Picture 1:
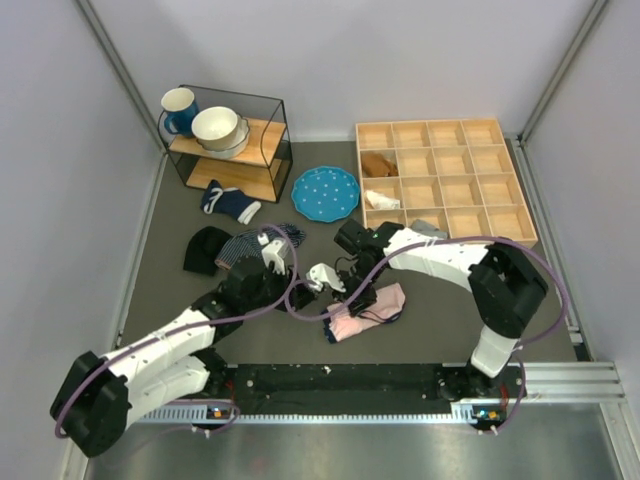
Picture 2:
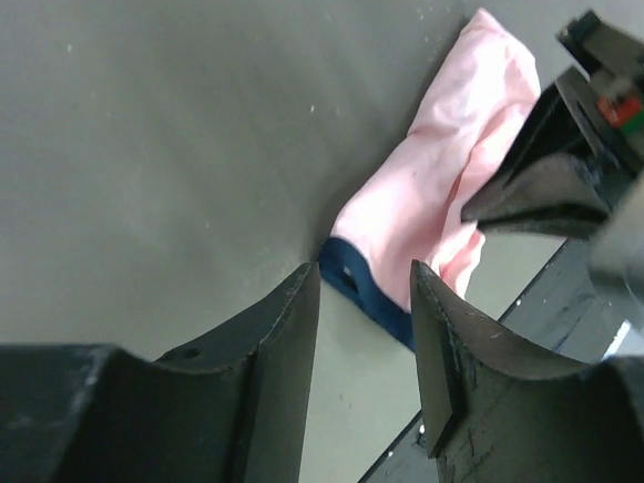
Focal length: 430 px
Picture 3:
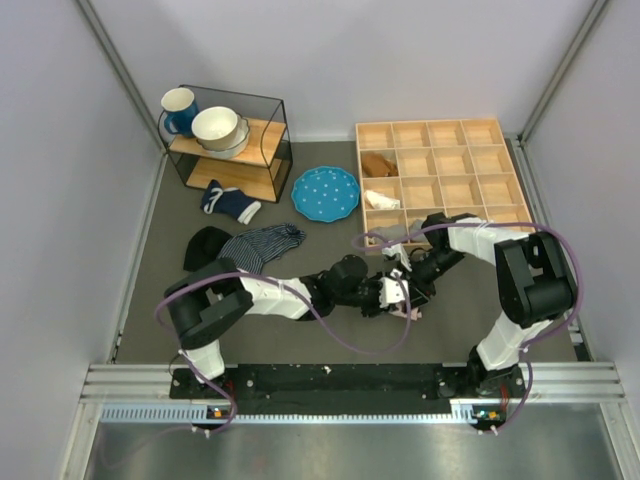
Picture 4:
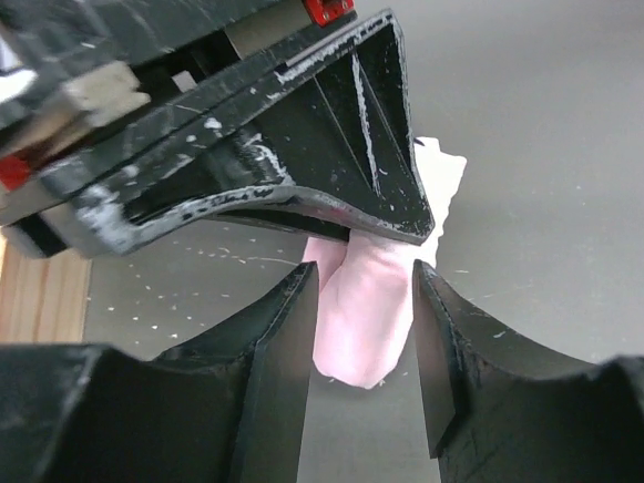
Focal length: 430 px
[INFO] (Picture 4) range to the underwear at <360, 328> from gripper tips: 2.7 cm
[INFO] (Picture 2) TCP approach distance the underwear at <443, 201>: 9.1 cm
